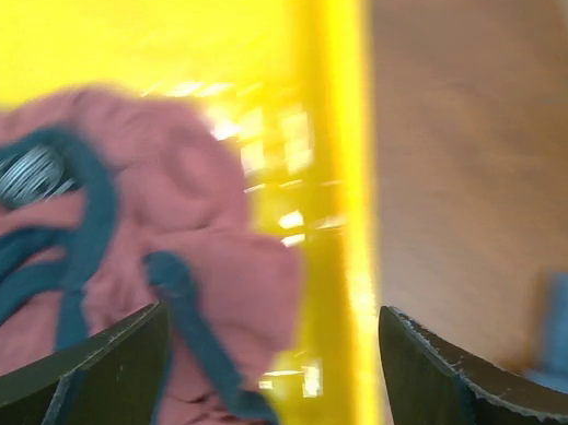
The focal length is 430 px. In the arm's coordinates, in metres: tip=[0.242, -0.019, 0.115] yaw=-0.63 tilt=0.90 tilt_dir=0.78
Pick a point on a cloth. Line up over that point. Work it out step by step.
Cloth: at (175, 177)
Where the gripper would land: (251, 302)
Gap right in the image ~ -0.039 m
Gap up in the image ~ 0.065 m
Image right, in the arm's axes = (cos(yaw), sin(yaw)) = (cos(-0.63), sin(-0.63)) = (0.808, -0.589)
Image up, in the arm's axes = (-sin(yaw), cos(yaw)) = (0.589, 0.808)
Move = gap right * image right + gap up * image up = -0.039 * (0.808, -0.589) + 0.065 * (0.589, 0.808) = (0.007, 0.075) m
Goal = tip + move = (0.242, -0.019) + (0.007, 0.075) = (0.249, 0.056) m
Length of the move = sqrt(0.007**2 + 0.075**2) = 0.075 m
Lined up to begin with (within 0.02 m)? 0.075 >= 0.02, so no
